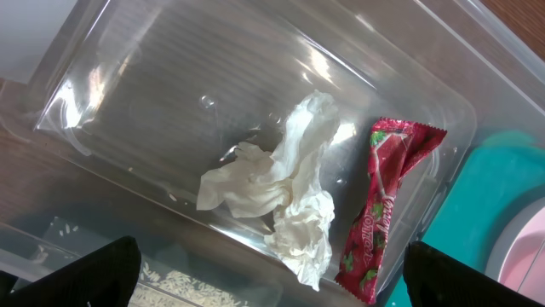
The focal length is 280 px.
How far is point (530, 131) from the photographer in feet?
0.894

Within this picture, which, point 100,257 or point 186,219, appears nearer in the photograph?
point 100,257

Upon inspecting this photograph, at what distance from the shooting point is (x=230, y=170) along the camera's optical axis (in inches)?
7.24

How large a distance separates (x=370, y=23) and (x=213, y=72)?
13.5 cm

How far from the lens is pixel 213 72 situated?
0.205 m

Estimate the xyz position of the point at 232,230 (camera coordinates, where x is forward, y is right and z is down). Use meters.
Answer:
(0.222, -0.033, 0.061)

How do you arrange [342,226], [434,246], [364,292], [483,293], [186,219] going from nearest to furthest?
[483,293] → [364,292] → [186,219] → [342,226] → [434,246]

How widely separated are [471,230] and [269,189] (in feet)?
0.735

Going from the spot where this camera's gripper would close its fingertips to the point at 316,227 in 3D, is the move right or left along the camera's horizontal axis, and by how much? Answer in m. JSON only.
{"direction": "right", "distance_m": 0.029}

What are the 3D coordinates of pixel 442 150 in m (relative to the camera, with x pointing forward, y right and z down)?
(0.251, 0.154, -0.004)

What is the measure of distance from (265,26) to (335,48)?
2.33 inches

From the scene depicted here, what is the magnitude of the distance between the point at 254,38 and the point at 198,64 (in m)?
0.046

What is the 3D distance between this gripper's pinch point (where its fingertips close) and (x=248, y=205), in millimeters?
84

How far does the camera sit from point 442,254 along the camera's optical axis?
3.14 inches

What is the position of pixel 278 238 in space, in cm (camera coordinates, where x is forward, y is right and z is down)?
(18.3, 0.4, 5.5)

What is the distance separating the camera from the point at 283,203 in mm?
175

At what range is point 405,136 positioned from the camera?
21.7 centimetres

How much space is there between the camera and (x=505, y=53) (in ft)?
0.840

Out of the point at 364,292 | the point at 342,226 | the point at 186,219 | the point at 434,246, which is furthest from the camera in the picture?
the point at 434,246

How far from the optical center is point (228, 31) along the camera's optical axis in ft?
0.670

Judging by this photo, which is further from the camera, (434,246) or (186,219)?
(434,246)

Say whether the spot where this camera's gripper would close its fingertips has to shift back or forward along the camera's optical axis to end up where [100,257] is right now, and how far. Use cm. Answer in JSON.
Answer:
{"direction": "back", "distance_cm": 2.0}

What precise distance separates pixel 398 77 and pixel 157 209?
0.224 meters

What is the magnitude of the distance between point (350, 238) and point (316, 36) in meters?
0.159

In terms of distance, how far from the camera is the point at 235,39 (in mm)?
206

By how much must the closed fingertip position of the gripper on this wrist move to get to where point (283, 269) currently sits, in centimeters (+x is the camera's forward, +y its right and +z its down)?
(13.9, 0.9, 6.4)

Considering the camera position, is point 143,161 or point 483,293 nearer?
point 483,293
